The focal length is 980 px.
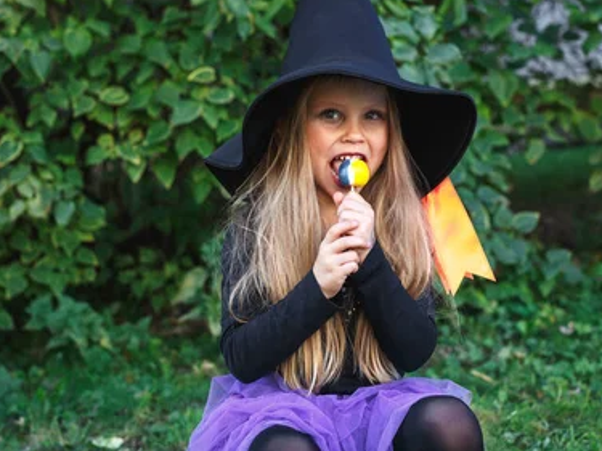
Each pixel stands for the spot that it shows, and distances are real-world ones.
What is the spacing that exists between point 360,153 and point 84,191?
238 centimetres

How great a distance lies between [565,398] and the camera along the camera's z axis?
321 cm

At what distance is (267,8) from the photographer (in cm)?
331

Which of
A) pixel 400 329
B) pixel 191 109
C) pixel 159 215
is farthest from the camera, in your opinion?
pixel 159 215

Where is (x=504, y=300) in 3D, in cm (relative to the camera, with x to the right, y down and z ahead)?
(85, 32, 407)

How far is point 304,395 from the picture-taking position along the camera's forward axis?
2012 millimetres

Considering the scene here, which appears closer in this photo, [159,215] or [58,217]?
[58,217]

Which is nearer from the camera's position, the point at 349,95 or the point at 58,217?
the point at 349,95

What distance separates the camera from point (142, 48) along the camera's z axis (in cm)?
347

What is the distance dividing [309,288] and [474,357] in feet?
6.36

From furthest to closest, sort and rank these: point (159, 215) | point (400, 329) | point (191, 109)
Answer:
point (159, 215) > point (191, 109) > point (400, 329)

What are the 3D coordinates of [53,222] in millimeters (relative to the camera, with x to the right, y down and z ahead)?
(-934, -13, 3737)

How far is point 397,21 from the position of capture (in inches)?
129

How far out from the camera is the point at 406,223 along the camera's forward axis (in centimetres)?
217

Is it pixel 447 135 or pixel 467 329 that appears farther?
pixel 467 329

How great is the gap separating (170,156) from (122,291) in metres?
1.18

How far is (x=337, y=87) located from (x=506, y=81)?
5.80 feet

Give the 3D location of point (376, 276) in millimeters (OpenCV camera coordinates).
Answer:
(149, 101, 1928)

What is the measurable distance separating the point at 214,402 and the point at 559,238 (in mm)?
3583

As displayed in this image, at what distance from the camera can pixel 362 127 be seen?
6.87 ft

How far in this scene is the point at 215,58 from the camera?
342 centimetres

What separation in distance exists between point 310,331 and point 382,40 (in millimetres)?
647

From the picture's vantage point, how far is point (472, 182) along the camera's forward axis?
12.0ft
